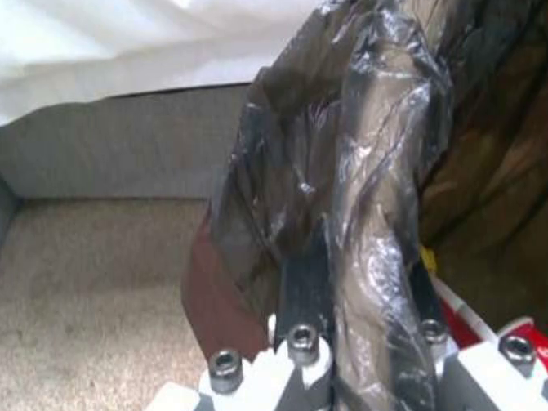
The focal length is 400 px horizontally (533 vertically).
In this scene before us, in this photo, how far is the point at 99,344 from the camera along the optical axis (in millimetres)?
500

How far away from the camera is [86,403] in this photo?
0.470 meters

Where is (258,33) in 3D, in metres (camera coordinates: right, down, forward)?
(-0.010, -0.085, 0.269)

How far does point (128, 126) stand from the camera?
1.706 ft

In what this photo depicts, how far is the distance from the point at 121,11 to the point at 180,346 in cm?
32.3

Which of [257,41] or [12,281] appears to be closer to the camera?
[257,41]

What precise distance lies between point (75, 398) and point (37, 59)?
0.315 metres

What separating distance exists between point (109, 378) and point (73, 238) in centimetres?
17.5

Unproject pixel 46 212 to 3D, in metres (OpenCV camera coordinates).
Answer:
(-0.326, 0.008, 0.604)

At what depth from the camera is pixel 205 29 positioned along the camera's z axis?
267 mm

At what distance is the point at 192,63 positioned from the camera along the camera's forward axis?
29.8 cm

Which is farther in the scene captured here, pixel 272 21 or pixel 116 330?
pixel 116 330

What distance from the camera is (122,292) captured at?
53.1 centimetres

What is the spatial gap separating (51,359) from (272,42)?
0.410 metres

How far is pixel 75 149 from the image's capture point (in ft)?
1.784

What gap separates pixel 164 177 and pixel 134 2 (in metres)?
0.329

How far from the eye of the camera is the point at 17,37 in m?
0.272

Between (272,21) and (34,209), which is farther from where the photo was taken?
(34,209)

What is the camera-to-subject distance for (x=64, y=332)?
510 mm

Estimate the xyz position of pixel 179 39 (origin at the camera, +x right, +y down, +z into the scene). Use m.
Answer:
(-0.062, -0.083, 0.276)

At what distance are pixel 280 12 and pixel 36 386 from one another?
43.8 cm
